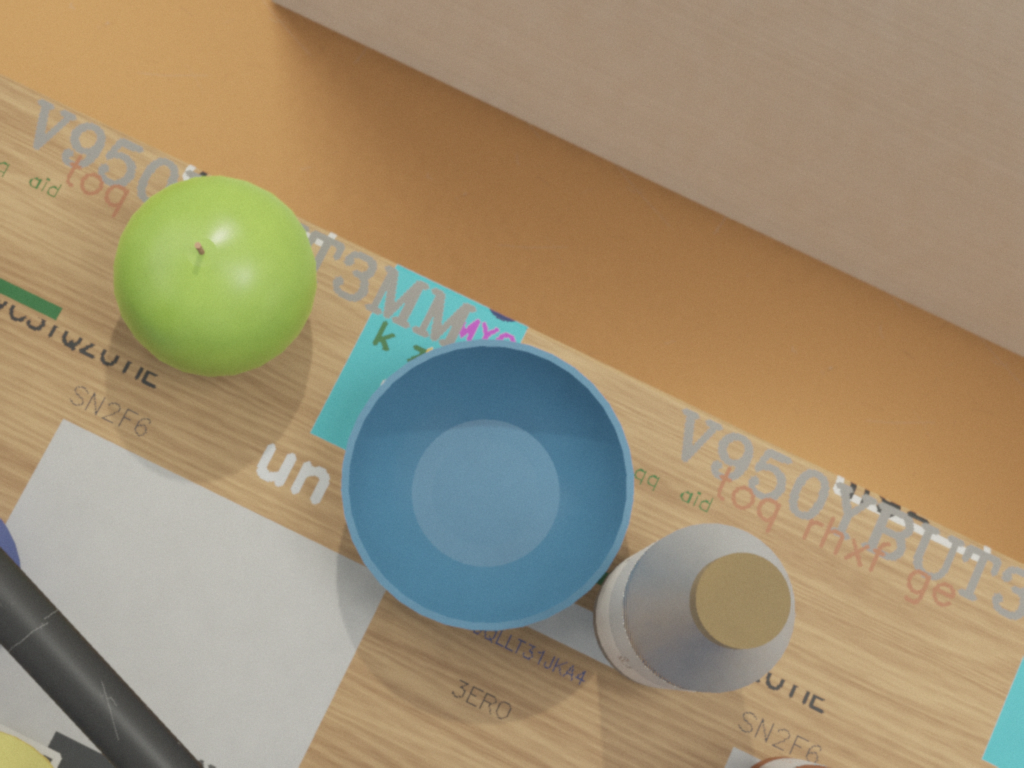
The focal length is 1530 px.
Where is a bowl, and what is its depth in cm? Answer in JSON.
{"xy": [487, 484], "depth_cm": 66.5}
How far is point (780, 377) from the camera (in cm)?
137.8
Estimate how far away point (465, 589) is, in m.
0.647
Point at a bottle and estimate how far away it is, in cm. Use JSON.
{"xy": [696, 611], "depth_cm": 47.8}
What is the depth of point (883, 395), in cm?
137.9
